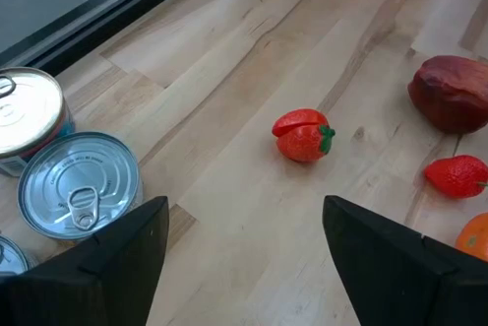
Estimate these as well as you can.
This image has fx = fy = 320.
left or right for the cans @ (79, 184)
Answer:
left
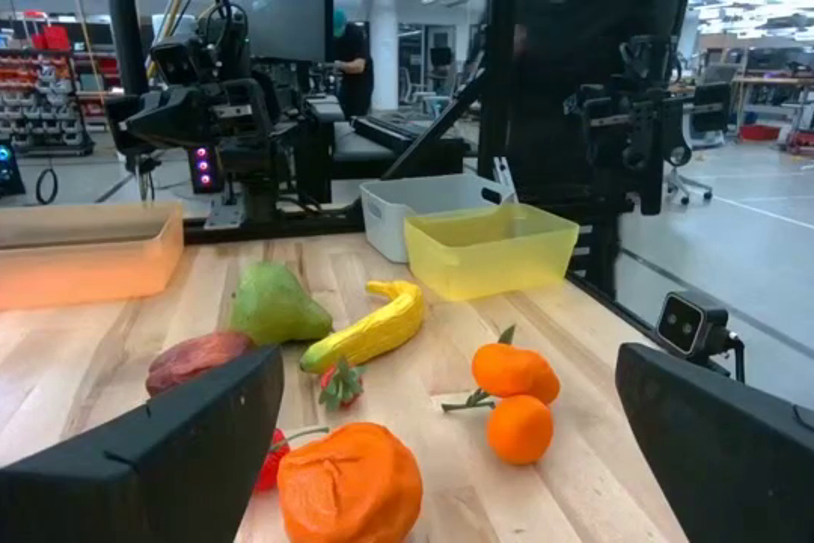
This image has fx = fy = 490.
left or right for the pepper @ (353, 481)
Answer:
left
